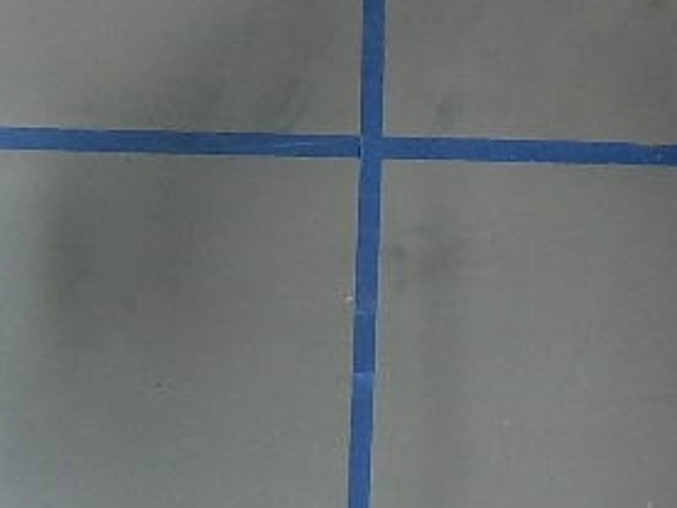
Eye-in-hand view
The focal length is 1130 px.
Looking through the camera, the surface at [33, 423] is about 0.514m away.
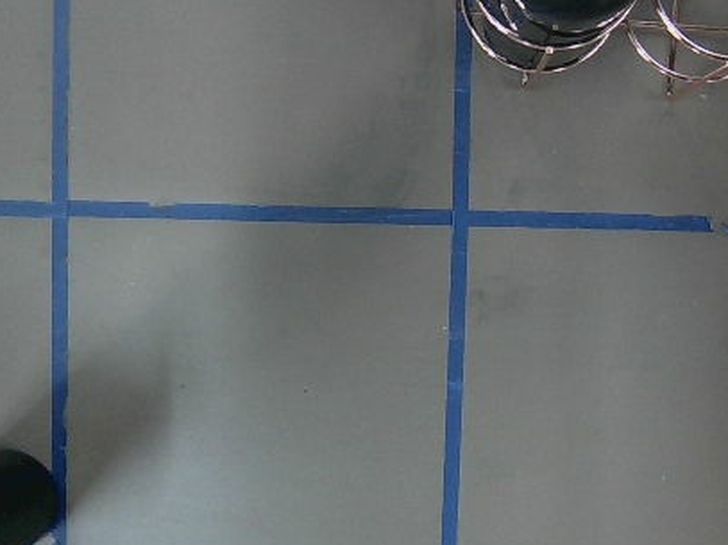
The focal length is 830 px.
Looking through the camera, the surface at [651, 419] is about 0.497m away.
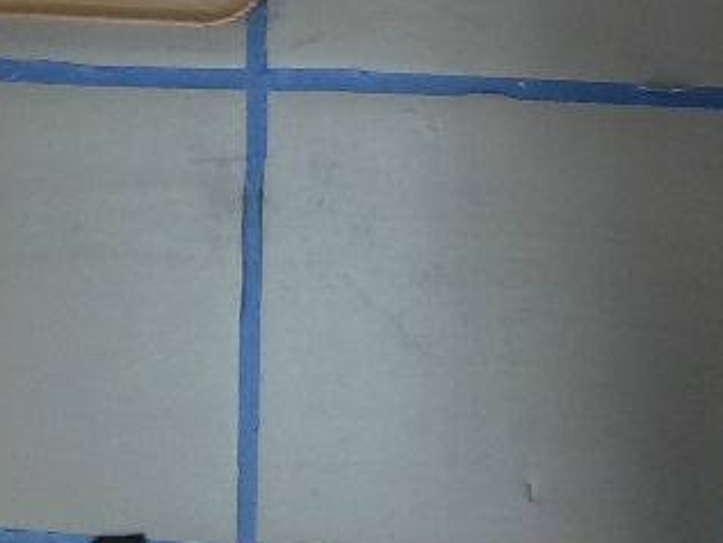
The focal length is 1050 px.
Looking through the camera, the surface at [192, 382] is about 0.524m away.
